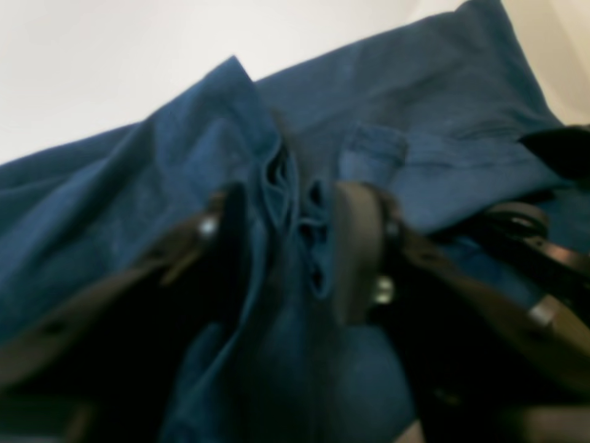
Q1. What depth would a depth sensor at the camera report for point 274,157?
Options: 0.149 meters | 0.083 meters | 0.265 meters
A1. 0.149 meters

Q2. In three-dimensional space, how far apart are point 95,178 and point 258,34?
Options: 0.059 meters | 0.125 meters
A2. 0.125 meters

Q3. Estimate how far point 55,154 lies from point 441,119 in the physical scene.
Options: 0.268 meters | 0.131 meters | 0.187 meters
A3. 0.187 meters

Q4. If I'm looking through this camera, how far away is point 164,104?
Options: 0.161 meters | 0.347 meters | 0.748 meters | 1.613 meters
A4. 0.161 meters

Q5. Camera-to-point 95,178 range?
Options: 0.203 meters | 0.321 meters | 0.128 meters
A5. 0.128 meters

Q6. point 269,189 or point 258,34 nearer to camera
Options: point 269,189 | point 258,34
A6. point 269,189

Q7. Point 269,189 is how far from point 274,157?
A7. 0.016 meters

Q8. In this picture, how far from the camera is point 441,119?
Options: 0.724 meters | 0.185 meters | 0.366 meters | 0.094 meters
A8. 0.185 meters

